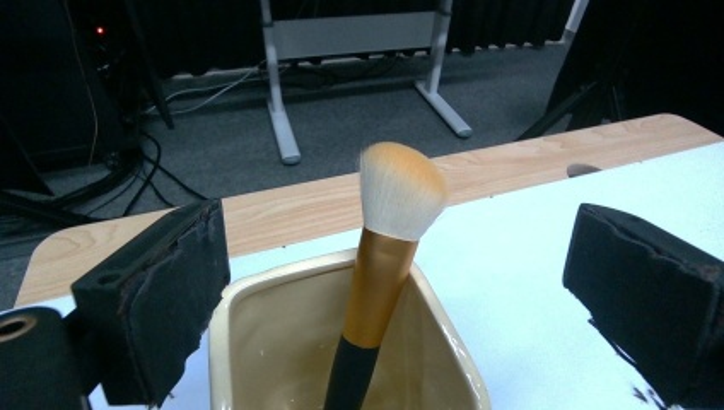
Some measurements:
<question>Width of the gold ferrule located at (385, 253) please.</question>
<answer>1.8 centimetres</answer>
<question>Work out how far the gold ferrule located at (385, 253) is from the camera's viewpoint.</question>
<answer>13.8 centimetres</answer>
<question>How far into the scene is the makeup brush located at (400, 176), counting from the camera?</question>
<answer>12.8 centimetres</answer>
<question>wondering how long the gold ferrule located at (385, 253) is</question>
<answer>4.4 centimetres</answer>
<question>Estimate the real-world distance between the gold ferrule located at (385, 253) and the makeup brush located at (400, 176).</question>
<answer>3.0 centimetres</answer>
